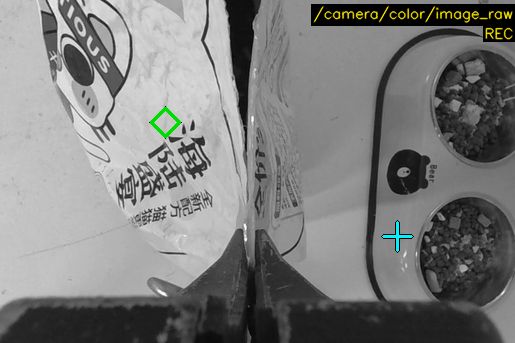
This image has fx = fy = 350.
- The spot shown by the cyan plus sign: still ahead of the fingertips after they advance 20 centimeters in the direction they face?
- Nope.
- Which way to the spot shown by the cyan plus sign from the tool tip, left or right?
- Right.
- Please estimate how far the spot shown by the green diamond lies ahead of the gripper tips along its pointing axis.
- 4.6 centimeters.
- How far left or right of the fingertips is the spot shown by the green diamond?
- 3.9 centimeters left.
